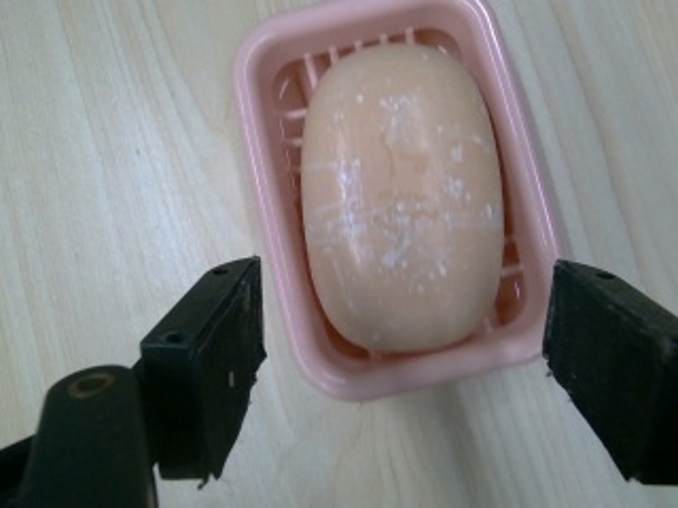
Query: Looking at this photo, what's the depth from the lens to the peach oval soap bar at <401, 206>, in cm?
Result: 12.5 centimeters
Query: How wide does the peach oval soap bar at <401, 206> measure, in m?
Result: 0.057 meters
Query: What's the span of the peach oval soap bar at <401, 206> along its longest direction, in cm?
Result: 8.9 centimeters
